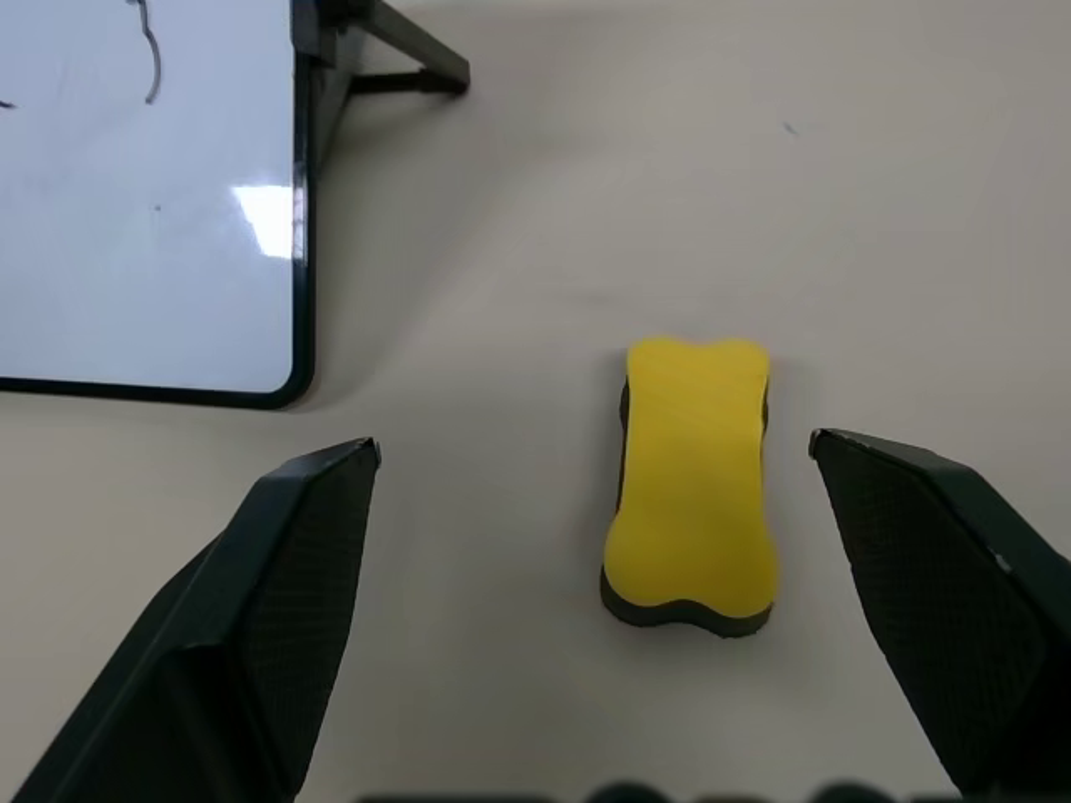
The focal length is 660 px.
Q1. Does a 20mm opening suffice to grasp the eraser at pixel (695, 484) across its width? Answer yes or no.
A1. no

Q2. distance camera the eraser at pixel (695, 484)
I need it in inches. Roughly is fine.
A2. 6in

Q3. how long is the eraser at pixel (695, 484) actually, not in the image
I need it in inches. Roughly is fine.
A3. 3in

